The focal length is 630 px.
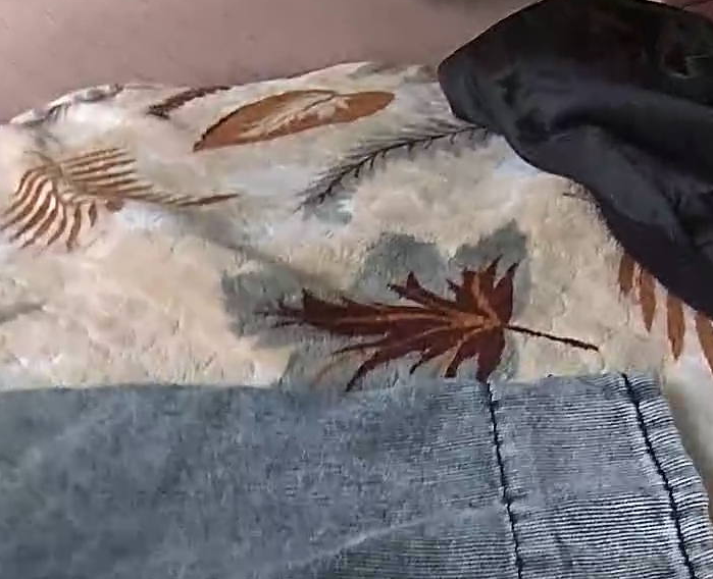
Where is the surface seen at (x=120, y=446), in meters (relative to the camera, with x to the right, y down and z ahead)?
(-0.079, 0.051, 0.194)

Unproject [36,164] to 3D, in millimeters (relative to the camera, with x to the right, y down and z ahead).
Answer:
(-234, -106, 425)

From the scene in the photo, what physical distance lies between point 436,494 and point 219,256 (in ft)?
0.513

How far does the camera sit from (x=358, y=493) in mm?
182

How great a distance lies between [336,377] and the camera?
0.235m

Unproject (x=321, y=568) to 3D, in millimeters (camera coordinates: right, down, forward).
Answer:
(-8, 74, 155)

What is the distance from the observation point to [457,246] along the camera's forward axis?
30.9cm

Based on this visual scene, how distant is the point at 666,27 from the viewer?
1.469ft

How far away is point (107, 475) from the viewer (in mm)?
186

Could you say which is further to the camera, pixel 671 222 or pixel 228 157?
pixel 228 157

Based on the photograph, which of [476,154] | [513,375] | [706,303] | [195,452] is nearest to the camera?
[195,452]

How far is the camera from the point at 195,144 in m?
0.432

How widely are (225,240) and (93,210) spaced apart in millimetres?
94

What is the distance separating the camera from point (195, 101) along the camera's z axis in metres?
0.535

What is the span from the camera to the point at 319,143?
0.424 m

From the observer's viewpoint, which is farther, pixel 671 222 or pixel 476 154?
pixel 476 154

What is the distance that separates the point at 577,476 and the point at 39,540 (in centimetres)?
16.9

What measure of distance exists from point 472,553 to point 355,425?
0.059 m

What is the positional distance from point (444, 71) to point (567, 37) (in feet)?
0.516

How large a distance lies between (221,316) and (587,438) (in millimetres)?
154

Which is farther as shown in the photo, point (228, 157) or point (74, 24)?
point (74, 24)

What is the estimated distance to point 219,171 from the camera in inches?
15.64

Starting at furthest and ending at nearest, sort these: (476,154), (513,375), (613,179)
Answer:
1. (476,154)
2. (613,179)
3. (513,375)
